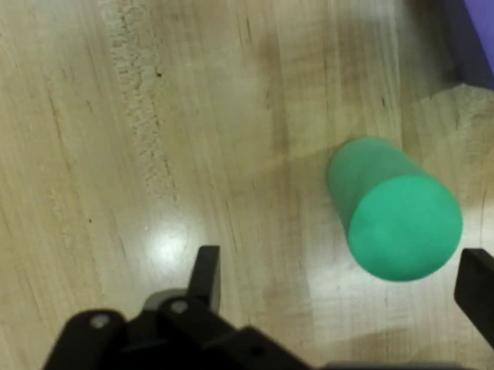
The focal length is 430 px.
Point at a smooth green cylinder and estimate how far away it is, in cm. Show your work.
Pixel: (399, 212)
Opposite edges: (353, 254), (421, 169)
Size in pixels = sqrt((421 - 353)^2 + (254 - 169)^2) = 109 px
Actual size: about 3.7 cm
Depth = focal length * actual size / size in pixels = 430 * 3.7 / 109 = 14.6 cm
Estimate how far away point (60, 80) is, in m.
0.217
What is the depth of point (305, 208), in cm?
22.9
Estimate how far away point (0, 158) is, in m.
0.234
